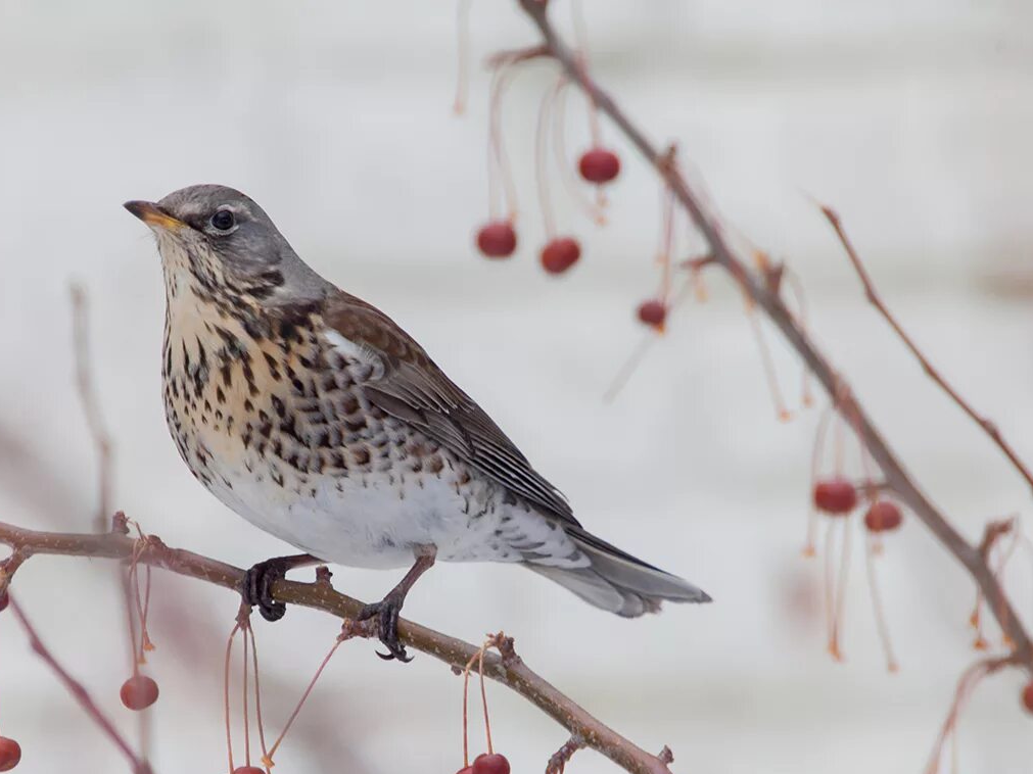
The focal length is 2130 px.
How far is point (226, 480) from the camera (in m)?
0.762
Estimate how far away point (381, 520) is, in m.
0.768
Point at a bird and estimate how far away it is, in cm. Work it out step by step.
Position in the image: (348, 428)
Endpoints: (125, 204), (635, 616)
Size in pixels = sqrt((635 - 125)**2 + (616 - 204)**2) = 656 px
Real size ~ 24.1 cm
Distance = focal length * real size / size in pixels = 2130 * 24.1 / 656 = 78.3 cm
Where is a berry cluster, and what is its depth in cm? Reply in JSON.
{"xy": [488, 761], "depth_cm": 60.0}
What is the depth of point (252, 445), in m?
0.753
